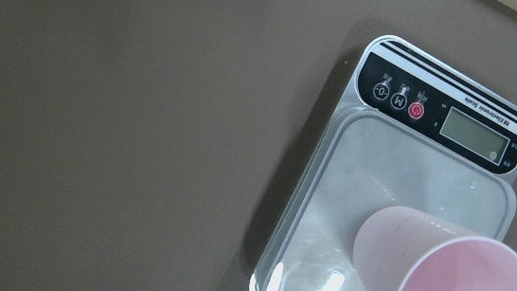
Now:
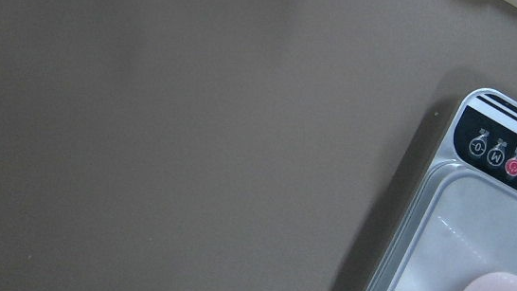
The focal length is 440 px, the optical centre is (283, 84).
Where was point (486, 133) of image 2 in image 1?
[389, 78]
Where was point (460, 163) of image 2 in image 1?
[364, 107]
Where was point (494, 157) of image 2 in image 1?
[397, 101]
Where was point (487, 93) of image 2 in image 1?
[390, 40]
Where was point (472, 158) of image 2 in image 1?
[375, 102]
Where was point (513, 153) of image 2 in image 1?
[416, 97]
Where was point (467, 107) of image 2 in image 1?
[370, 53]
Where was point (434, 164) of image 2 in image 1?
[338, 108]
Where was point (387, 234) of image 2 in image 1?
[299, 177]
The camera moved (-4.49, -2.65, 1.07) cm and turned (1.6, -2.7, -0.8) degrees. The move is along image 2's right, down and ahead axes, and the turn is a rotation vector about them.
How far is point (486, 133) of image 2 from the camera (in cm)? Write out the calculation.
Same point in image 1: (389, 78)
Lens distortion: small
Without the rotation = (389, 78) rotated by (-1.6, 2.7, 0.8) degrees = (411, 92)
Parallax in x = 411 - 486 = -75 px
Pixels from centre = 411 - 283 = 128 px
Depth = (focal length × move right - pixels from centre × move ahead) / parallax = (440 × (-4.49) - 128 × 1.07) / (-75) = (-1975.6 - 136.96) / (-75) = -2112.56 / (-75) = 28.2 cm
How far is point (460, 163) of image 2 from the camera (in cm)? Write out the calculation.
Same point in image 1: (364, 107)
Lens distortion: small
Without the rotation = (364, 107) rotated by (-1.6, 2.7, 0.8) degrees = (385, 121)
Parallax in x = 385 - 460 = -75 px
Pixels from centre = 385 - 283 = 102 px
Depth = (focal length × move right - pixels from centre × move ahead) / parallax = (440 × (-4.49) - 102 × 1.07) / (-75) = (-1975.6 - 109.14) / (-75) = -2084.74 / (-75) = 27.8 cm
